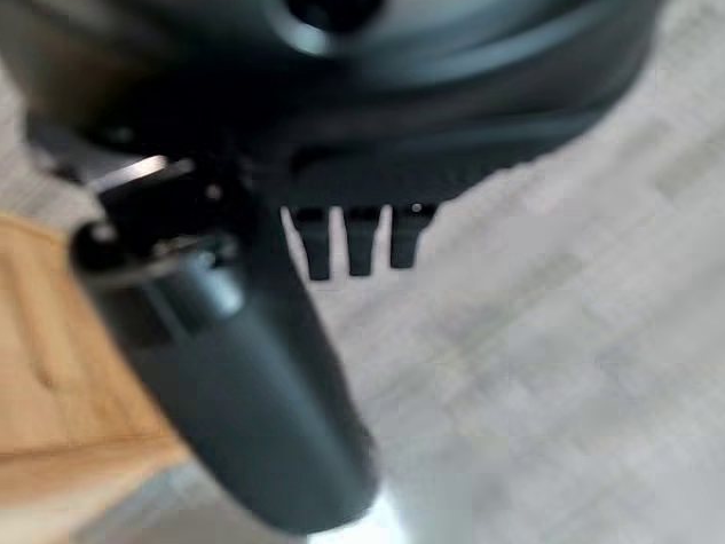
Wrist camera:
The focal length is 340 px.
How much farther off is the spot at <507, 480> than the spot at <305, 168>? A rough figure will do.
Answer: It's 434 mm farther away.
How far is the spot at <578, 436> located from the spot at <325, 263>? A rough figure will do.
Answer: ~538 mm
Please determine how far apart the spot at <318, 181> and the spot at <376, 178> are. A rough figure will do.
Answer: ~11 mm
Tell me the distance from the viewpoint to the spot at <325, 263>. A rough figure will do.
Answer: About 140 mm from the camera.
